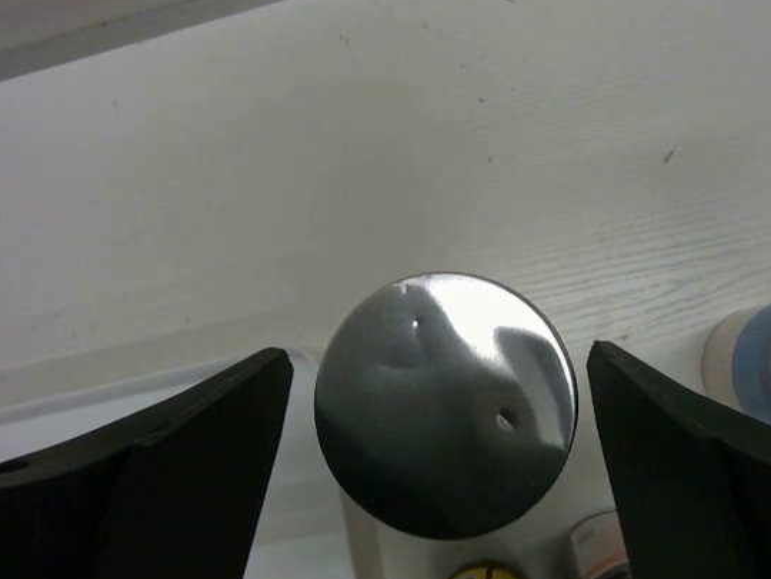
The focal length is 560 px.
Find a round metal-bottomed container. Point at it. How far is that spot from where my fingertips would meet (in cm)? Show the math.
Where the fingertips would meet: at (437, 358), depth: about 14.9 cm
Round metal-bottomed container: at (446, 393), depth: about 11.7 cm
Forward = object depth - fingertip depth = 11.7 - 14.9 = -3.2 cm
Right of the fingertips: about 0.3 cm
Down from the fingertips: about 0.3 cm
Total distance = sqrt(forward^2 + right^2 + down^2) = sqrt((-3.2)^2 + 0.3^2 + 0.3^2) = 3.2 cm
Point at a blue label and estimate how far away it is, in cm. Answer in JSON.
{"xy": [766, 343], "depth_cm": 19.2}
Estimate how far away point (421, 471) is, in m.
0.116
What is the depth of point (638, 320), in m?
0.263
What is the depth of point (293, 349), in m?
0.276
